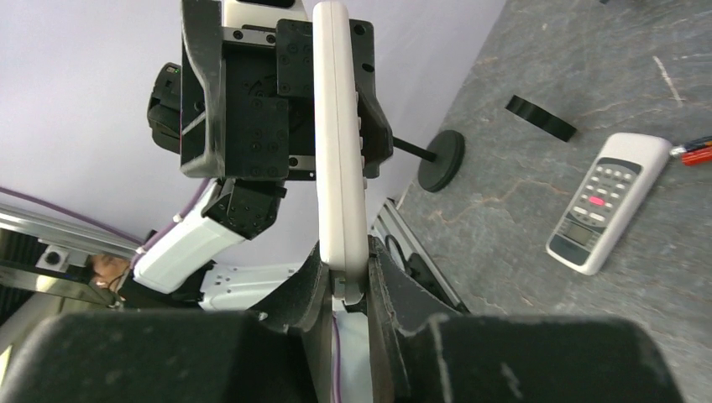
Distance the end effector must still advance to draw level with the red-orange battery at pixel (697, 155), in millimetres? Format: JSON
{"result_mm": 123}
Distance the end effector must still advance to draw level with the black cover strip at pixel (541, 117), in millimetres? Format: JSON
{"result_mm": 230}
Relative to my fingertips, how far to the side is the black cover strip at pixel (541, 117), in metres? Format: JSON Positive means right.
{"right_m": 0.201}
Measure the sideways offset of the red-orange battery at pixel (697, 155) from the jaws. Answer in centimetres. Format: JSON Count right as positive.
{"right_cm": 26.8}
